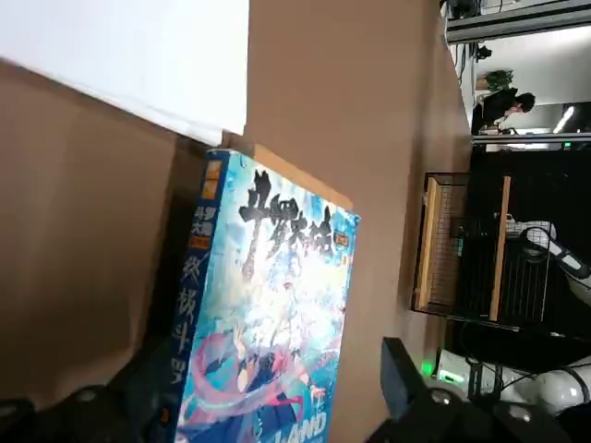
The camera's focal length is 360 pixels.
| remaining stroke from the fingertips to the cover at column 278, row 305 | 0.040 m |
